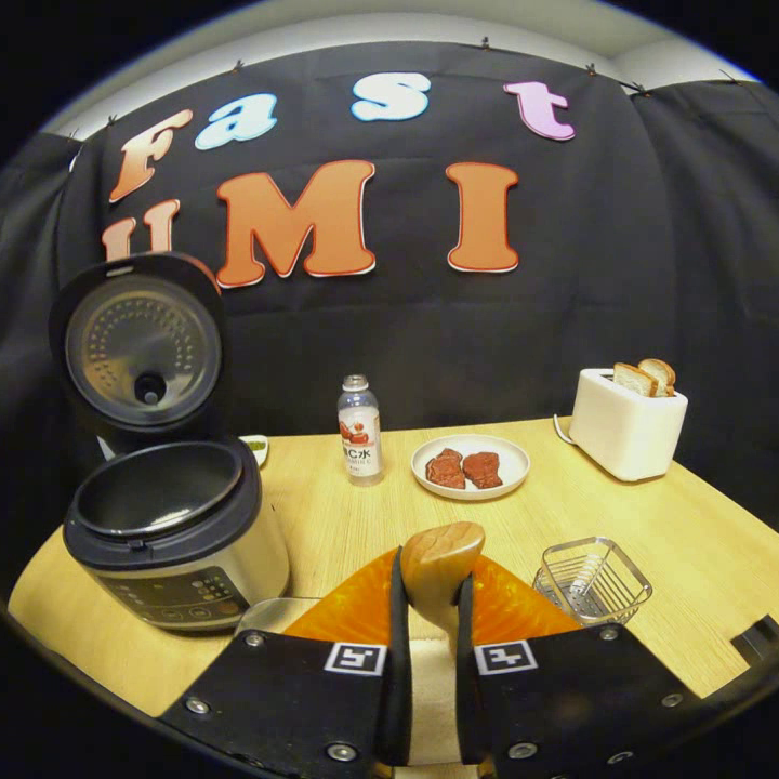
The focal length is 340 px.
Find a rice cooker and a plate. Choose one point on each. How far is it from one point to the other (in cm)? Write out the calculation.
Rice cooker: at (170, 526), depth ≈ 19.2 cm
Plate: at (469, 445), depth ≈ 67.2 cm
Difference in the image plane ≈ 28.0 cm
Depth difference = 67.2 - 19.2 = 48.0 cm
Distance = √(difference in the image plane² + depth difference²) = √(28.0² + 48.0²) = 55.6 cm
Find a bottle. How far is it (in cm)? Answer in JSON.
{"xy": [358, 407], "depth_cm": 52.2}
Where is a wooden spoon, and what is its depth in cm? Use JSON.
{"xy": [439, 555], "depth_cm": 10.7}
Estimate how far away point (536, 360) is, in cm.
80.8
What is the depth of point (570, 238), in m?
0.705
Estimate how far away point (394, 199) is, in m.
0.632
